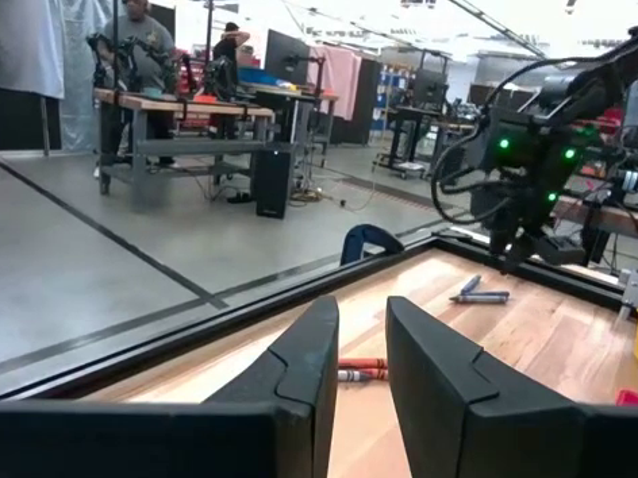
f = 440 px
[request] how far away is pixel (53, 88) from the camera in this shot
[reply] approx. 4.43 m
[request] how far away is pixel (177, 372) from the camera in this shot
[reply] approx. 0.39 m
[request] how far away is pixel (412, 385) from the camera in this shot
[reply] approx. 0.08 m
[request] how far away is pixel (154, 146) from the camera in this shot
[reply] approx. 3.36 m
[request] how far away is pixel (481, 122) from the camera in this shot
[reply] approx. 0.53 m
